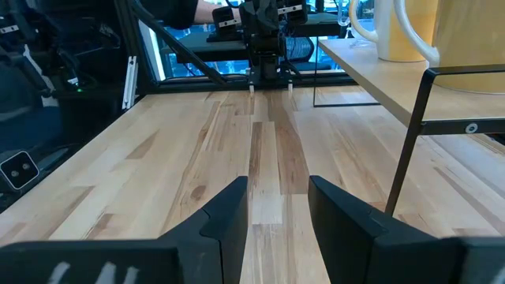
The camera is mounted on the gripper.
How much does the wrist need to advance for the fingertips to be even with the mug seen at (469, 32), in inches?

4.6 in or so.

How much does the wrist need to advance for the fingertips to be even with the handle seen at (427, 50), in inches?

5.7 in or so.

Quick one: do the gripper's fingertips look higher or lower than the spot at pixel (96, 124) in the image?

In the image, the gripper's fingertips appear lower than the spot at pixel (96, 124).

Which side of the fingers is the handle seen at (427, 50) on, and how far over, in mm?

Close to 141 mm to the right.

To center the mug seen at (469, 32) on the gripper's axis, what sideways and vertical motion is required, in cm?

Move the gripper 15.2 cm to the right and 6.6 cm up.

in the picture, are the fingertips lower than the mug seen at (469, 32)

Yes.

